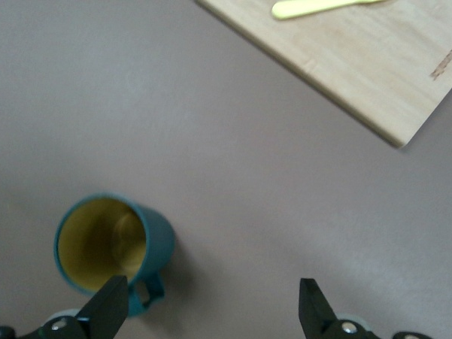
How far must the jaws travel forward to reach the level of the cup (inches)? -> 6.4
Aligning with the board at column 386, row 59. Lateral correction? Vertical correction (inches)? Count right and down as positive. -> 7.6, -7.6
Sideways move to line up with the cup, please. Give it in inches. Count right as positive. -> -5.1
Please estimate how far the board lies ahead of the gripper tips along its pointing axis. Give it in inches. -> 7.8
